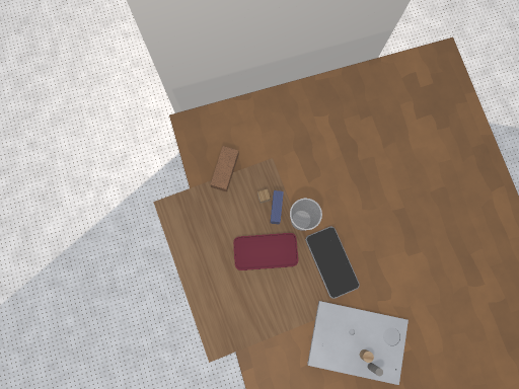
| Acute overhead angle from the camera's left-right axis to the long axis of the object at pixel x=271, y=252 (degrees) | 4° |
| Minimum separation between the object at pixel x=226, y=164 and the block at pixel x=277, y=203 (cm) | 10.7 cm |
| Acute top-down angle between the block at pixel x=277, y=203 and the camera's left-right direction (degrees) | 84° |
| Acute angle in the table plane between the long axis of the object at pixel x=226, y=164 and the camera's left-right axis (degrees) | 74° |
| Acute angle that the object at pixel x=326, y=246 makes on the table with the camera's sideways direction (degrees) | 68° |
